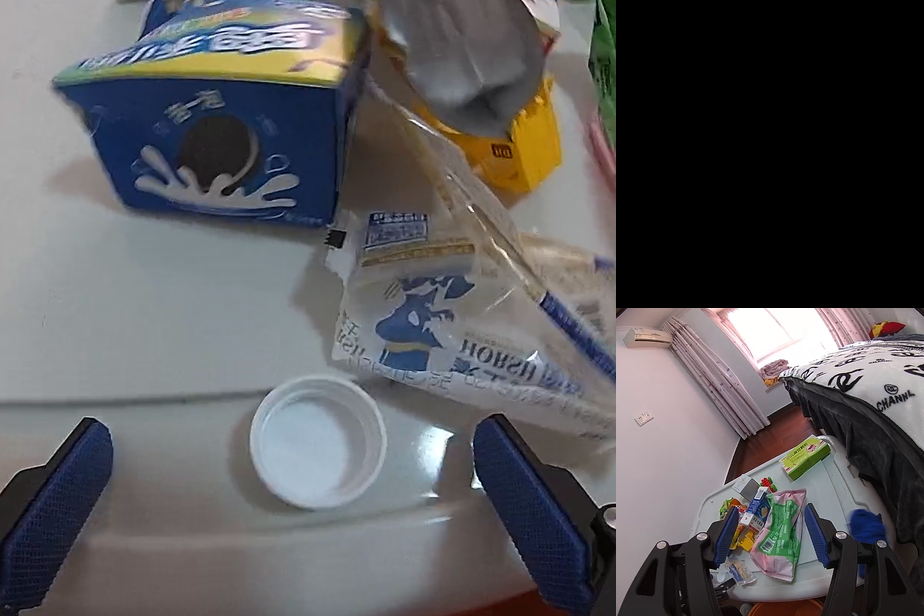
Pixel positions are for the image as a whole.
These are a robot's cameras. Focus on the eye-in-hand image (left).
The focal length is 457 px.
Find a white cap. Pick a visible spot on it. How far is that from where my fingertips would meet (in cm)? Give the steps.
Where the fingertips would meet: at (294, 418), depth ≈ 13.1 cm
White cap: at (316, 451), depth ≈ 11.3 cm
Forward = object depth − fingertip depth = 11.3 − 13.1 = -1.8 cm
Right of the fingertips ≈ 0.5 cm
Down from the fingertips ≈ 0.4 cm
Straight-line distance = √(forward² + right² + down²) = √((-1.8)² + 0.5² + 0.4²) = 1.9 cm
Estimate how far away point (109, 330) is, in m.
0.123
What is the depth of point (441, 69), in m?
0.098
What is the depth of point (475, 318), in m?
0.109
